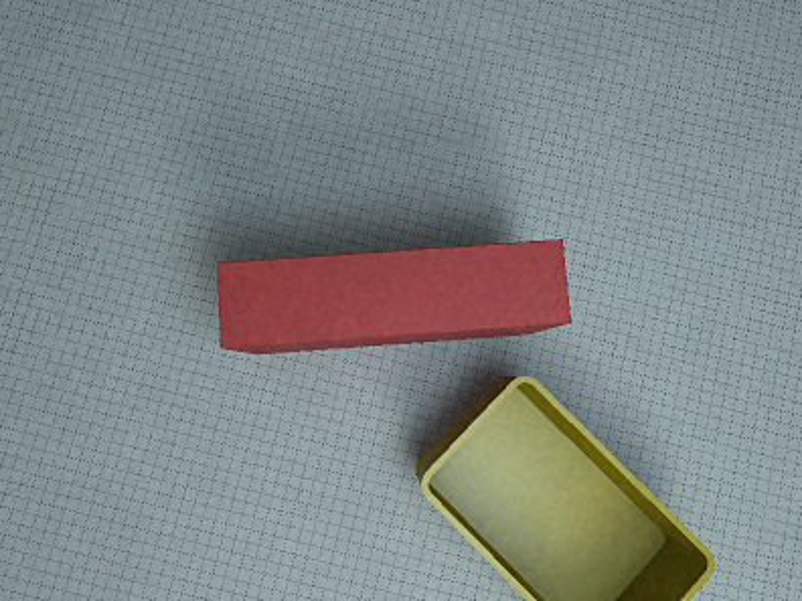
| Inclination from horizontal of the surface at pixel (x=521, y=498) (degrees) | 0° |
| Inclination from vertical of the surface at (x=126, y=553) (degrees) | 90° |
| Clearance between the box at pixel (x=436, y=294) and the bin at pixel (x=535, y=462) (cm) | 3.0 cm |
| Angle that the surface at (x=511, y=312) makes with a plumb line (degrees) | 90° |
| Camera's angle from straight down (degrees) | 5° |
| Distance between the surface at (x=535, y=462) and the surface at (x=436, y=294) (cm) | 20.5 cm |
